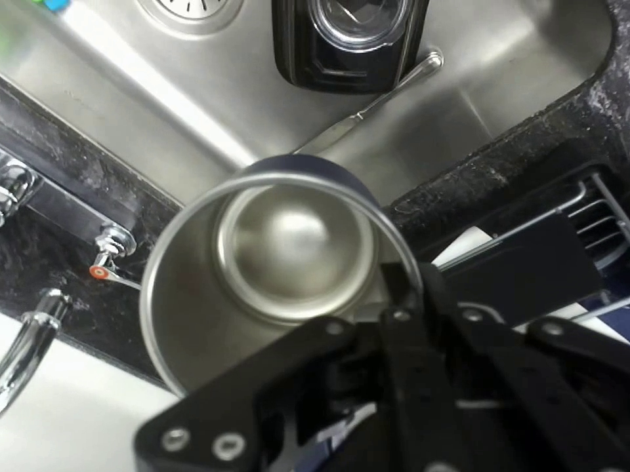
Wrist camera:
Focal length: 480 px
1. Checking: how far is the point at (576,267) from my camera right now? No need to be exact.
about 35 cm
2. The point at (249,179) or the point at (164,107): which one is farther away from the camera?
the point at (164,107)
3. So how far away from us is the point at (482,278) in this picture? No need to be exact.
about 40 cm
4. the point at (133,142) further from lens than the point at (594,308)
yes
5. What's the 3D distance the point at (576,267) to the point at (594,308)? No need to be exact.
about 3 cm
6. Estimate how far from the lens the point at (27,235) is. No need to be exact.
about 47 cm
